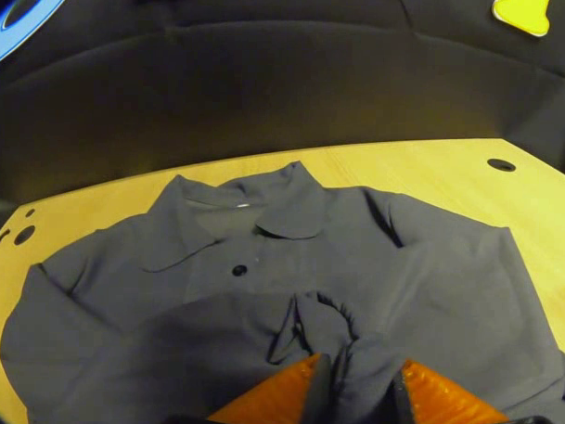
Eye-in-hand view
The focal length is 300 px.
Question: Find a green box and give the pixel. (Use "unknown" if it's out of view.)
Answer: unknown

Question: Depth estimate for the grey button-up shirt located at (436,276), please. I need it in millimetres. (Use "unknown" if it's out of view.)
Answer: Approximately 220 millimetres.

